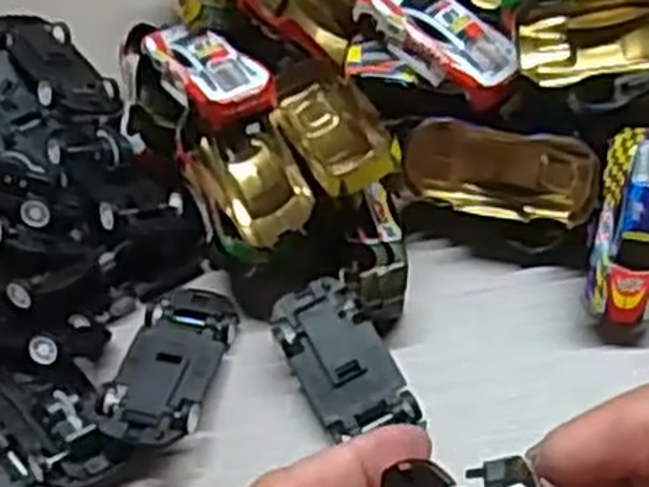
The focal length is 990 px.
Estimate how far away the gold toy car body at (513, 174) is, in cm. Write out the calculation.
Endpoints: (402, 156), (599, 188)
Real size ≈ 6.8 cm
Apparent size = √((599 - 402)² + (188 - 156)²) = 200 px
Distance = focal length · real size / apparent size = 990 · 6.8 / 200 = 33.7 cm
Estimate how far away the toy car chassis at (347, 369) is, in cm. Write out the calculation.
Endpoints: (302, 289), (376, 428)
Real size ≈ 5.1 cm
Apparent size = √((376 - 302)² + (428 - 289)²) = 157 px
Distance = focal length · real size / apparent size = 990 · 5.1 / 157 = 32.2 cm
